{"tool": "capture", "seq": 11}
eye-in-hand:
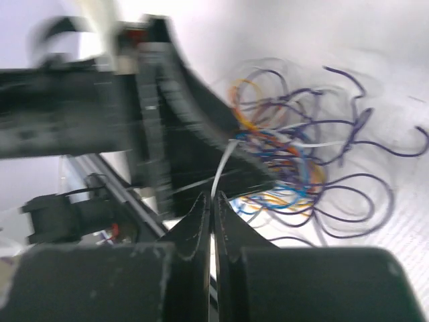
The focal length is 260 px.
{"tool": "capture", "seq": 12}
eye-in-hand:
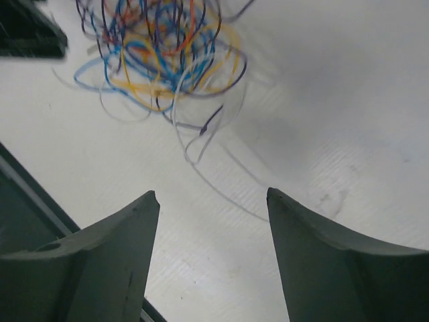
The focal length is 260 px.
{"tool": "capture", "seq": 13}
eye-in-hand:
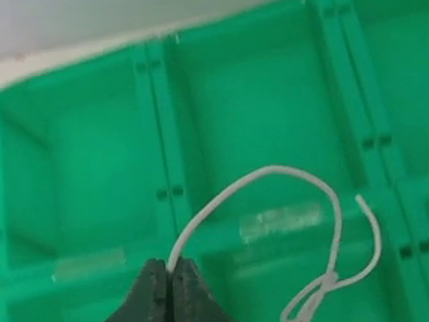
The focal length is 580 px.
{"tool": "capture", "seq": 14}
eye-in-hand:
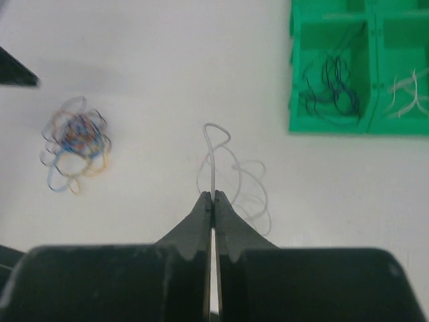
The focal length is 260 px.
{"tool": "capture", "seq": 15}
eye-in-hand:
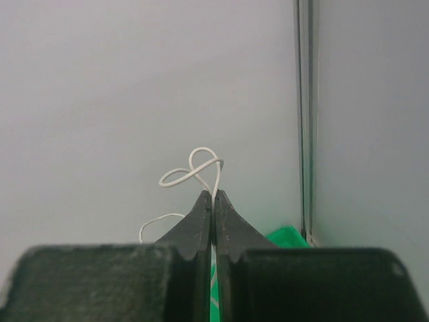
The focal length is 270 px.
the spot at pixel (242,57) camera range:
48.6 cm.
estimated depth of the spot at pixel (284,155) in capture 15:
63.7 cm.
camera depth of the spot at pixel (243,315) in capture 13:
37.9 cm.
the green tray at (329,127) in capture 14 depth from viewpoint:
42.0 cm.
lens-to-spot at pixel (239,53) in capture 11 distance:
26.7 cm.
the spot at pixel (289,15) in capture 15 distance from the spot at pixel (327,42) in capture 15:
8.1 cm.
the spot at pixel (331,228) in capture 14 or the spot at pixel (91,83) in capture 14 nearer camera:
The spot at pixel (331,228) in capture 14.
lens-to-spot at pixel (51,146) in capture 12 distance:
29.9 cm.
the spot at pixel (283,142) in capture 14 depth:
45.6 cm.
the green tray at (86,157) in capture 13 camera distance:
45.3 cm.
